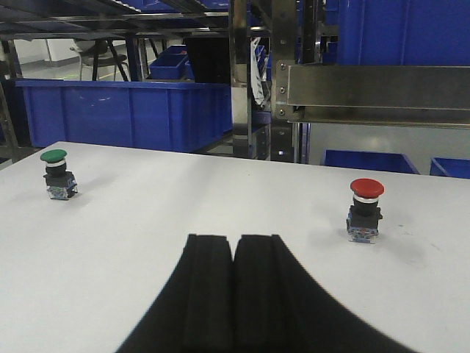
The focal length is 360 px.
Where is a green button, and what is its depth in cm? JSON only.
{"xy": [54, 156], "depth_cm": 56.0}
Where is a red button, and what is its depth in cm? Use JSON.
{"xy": [364, 187], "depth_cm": 43.3}
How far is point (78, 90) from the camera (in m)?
0.887
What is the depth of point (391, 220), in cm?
48.5
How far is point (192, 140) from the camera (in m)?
0.901
